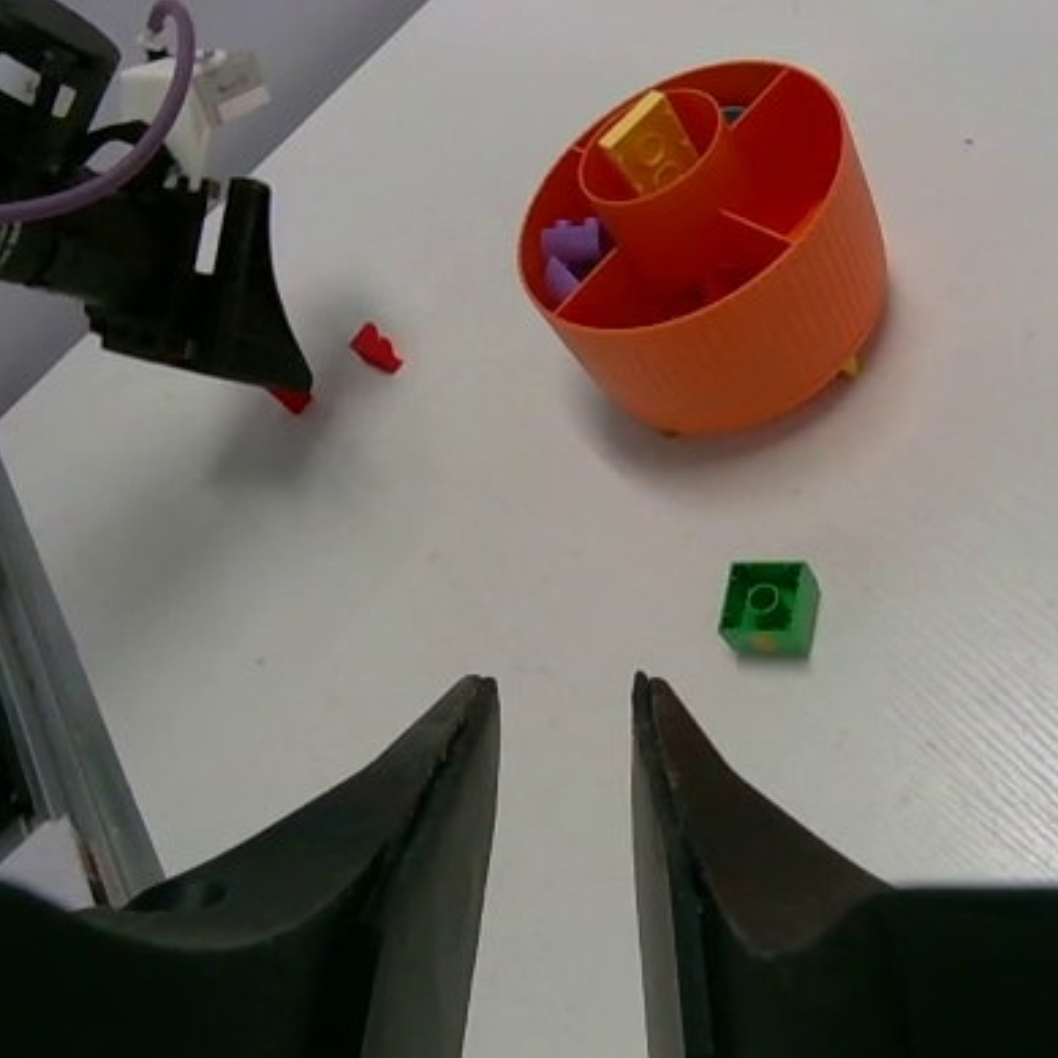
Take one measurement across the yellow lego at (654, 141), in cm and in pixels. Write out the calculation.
Actual size ≈ 3.0 cm
Endpoints: (621, 168), (678, 123)
Apparent size = √((678 - 621)² + (168 - 123)²) = 73 px
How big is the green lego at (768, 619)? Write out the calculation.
Actual size ≈ 3.7 cm
Endpoints: (767, 655), (772, 563)
Apparent size = √((772 - 767)² + (655 - 563)²) = 92 px
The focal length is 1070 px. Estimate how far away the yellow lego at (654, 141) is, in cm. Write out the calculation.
Distance = focal length × actual size / apparent size = 1070 × 3.0 / 73 = 44.0 cm
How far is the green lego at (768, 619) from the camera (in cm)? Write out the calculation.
Distance = focal length × actual size / apparent size = 1070 × 3.7 / 92 = 43.0 cm
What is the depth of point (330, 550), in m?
0.579
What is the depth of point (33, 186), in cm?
44.6
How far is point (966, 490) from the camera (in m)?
0.427
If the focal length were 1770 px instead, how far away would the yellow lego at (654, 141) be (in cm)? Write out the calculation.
Distance = focal length × actual size / apparent size = 1770 × 3.0 / 73 = 72.7 cm
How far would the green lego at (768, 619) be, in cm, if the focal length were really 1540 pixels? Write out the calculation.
Distance = focal length × actual size / apparent size = 1540 × 3.7 / 92 = 61.9 cm
